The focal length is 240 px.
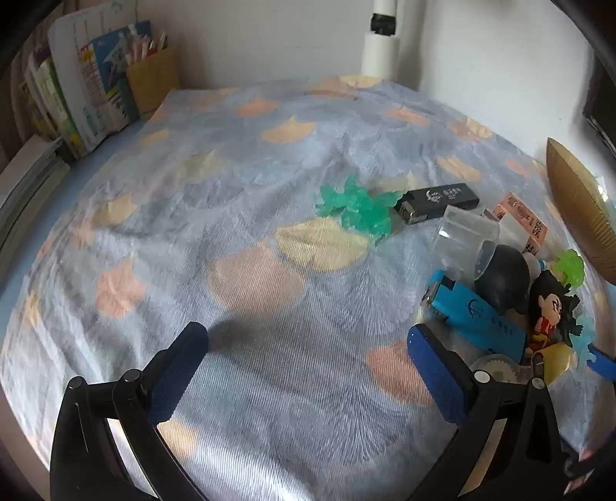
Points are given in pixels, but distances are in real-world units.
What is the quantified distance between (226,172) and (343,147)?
0.104 metres

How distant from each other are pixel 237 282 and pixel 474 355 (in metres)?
0.141

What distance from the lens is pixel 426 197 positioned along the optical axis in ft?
0.496

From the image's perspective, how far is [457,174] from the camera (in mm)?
191

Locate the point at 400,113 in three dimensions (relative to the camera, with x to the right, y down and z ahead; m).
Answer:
(0.111, -0.167, 0.220)

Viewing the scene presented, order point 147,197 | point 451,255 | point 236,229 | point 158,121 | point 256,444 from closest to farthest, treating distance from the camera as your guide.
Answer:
point 256,444, point 451,255, point 236,229, point 147,197, point 158,121

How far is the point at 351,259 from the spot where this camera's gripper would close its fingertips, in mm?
44

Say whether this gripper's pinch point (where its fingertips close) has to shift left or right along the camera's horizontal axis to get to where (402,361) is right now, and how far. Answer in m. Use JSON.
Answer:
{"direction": "right", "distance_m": 0.049}

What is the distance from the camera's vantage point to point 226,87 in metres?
0.335

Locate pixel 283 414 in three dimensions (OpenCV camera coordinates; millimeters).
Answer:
(-9, 70, 89)

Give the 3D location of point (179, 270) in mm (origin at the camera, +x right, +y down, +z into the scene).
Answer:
(-75, 8, 129)

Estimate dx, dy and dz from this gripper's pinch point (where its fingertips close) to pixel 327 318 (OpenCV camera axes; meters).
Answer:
(0.012, -0.004, -0.015)

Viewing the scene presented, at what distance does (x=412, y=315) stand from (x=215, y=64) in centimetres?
47.2

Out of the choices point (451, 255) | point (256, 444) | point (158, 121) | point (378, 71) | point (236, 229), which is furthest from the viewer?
point (158, 121)

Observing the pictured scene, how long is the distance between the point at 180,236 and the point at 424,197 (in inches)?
6.78

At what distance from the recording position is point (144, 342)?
103 millimetres

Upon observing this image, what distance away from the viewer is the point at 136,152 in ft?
0.733

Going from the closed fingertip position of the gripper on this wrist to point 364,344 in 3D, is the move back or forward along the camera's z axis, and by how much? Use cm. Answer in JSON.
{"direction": "back", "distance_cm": 2.3}

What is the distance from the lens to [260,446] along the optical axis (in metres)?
0.079

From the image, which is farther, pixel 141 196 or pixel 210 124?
pixel 210 124

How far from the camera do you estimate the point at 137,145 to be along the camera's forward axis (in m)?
0.235

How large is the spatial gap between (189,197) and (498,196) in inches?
11.39

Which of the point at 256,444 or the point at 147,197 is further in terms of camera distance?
the point at 147,197

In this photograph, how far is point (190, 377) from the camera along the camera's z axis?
0.083 m

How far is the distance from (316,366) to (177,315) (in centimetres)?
7.8

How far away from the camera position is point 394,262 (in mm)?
134

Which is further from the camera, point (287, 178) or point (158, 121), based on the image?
point (158, 121)
